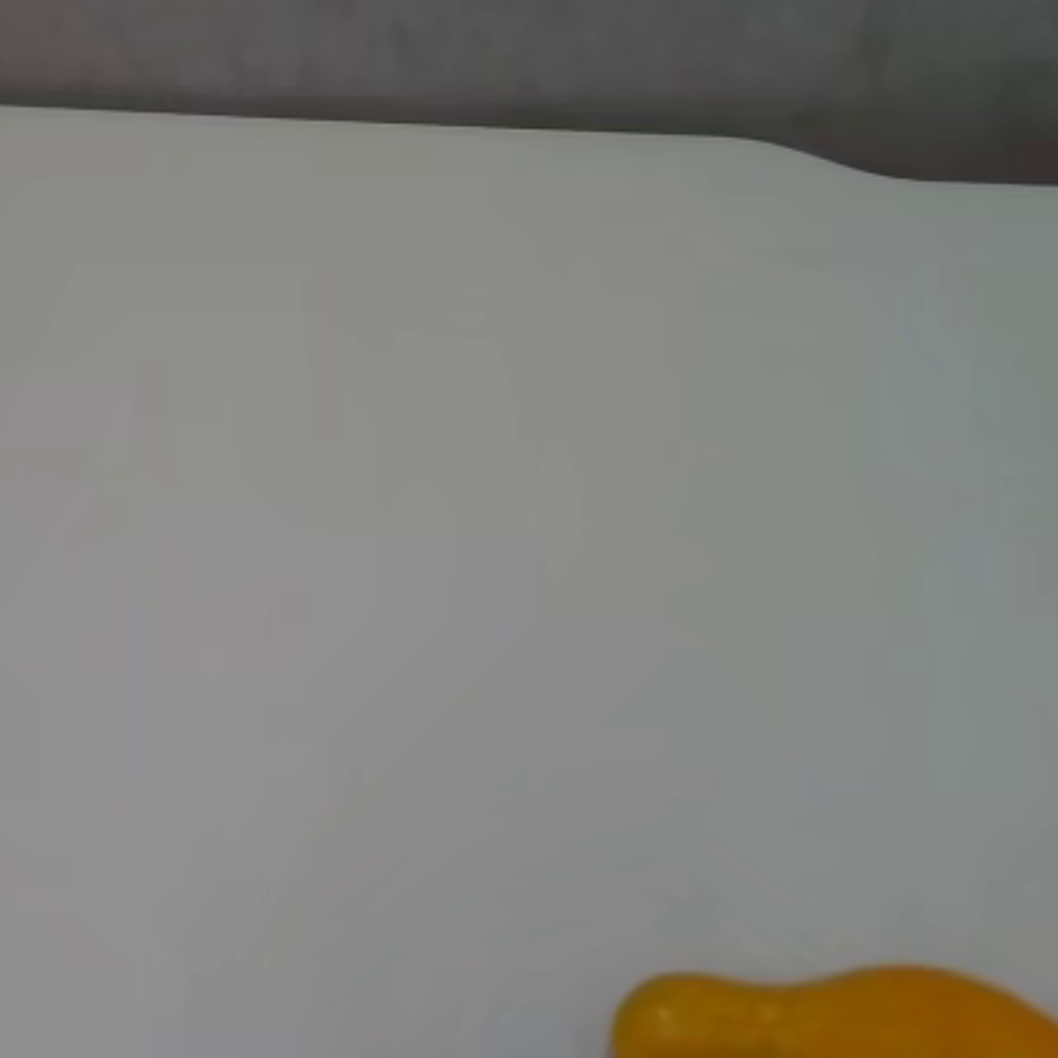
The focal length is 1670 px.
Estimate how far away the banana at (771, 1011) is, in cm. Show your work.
Actual size ≈ 6.7 cm
Opposite edges: (616, 1011), (1042, 1011)
Size in the image = 1042 - 616 = 426 px
Distance from the camera = focal length · actual size / size in the image = 1670 · 6.7 / 426 = 26.3 cm
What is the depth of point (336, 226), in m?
0.489
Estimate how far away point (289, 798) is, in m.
0.320
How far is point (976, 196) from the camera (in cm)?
52.2
